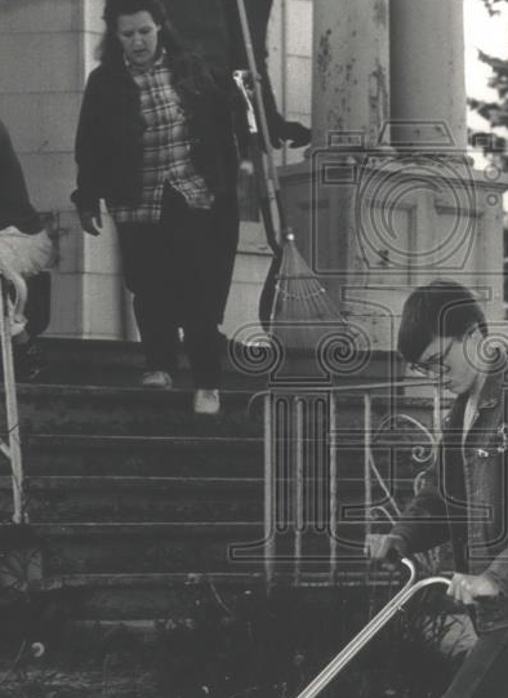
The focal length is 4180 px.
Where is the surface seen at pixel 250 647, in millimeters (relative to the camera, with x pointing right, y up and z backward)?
(-9, -832, -11678)

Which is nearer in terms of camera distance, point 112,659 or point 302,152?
point 112,659

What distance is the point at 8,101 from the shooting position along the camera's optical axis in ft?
65.8

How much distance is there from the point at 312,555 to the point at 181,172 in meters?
2.77

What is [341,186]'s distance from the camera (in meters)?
16.5

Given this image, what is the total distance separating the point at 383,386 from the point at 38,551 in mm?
1975

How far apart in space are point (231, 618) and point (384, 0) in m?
5.13

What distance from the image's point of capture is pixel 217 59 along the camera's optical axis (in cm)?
2022

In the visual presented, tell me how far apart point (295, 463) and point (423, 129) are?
2878 millimetres

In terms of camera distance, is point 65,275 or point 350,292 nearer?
point 350,292

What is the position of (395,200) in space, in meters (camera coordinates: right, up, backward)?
(0.55, 0.58, -16.32)

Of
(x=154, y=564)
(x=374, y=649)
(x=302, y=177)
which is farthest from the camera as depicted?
(x=302, y=177)

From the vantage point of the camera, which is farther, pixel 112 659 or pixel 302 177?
pixel 302 177

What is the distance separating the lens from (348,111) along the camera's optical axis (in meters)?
16.5

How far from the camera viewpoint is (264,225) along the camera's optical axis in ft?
58.0

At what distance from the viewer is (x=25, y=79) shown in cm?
2005

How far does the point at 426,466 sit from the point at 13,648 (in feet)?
6.82

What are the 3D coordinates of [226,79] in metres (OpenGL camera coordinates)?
(-0.13, 1.23, -19.10)

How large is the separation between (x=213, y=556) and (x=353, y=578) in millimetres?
1224

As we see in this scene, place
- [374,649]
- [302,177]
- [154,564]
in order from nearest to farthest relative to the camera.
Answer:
[374,649]
[154,564]
[302,177]

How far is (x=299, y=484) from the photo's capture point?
45.5ft

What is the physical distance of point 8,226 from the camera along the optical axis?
52.4 ft

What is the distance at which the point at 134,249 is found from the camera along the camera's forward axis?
16593mm
